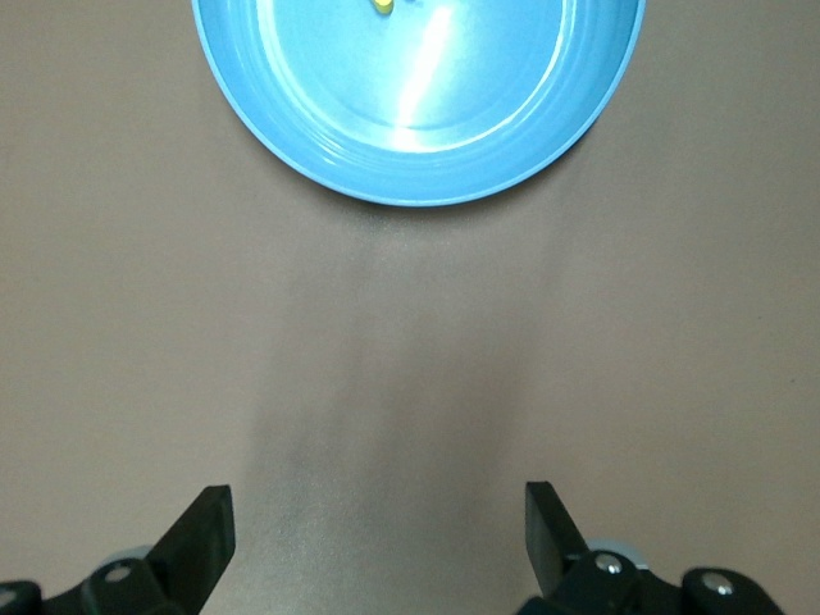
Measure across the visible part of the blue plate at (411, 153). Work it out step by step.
Actual size: about 16.6 cm
Edge pixels: (229, 103), (607, 103)
Size in the image = 607 - 229 = 378 px
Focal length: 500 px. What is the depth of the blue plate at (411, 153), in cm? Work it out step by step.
Distance from the camera = focal length * actual size / size in the image = 500 * 16.6 / 378 = 22.0 cm
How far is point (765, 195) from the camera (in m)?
0.245
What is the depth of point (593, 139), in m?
0.243
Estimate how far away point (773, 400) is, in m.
0.255
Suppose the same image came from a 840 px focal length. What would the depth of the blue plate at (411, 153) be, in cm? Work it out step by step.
Distance from the camera = focal length * actual size / size in the image = 840 * 16.6 / 378 = 36.9 cm
